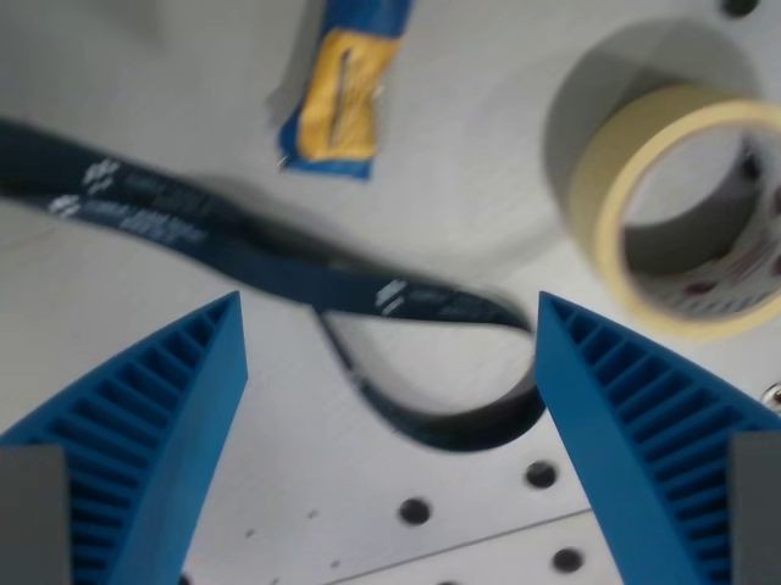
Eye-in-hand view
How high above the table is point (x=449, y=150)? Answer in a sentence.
It's 0.0 inches up.
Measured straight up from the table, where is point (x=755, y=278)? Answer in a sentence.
It's 1.3 inches up.
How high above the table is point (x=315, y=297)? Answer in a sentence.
Its height is 0.6 inches.
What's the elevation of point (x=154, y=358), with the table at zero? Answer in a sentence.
Its height is 8.4 inches.
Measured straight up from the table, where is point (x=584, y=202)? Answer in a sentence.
Its height is 0.9 inches.
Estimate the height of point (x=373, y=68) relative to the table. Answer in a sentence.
It's 1.0 inches up.
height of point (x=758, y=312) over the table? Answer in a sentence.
Its height is 2.1 inches.
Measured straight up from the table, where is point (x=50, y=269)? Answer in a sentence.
Its height is 0.0 inches.
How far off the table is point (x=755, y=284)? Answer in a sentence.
Its height is 1.4 inches.
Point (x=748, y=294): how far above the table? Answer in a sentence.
It's 1.6 inches up.
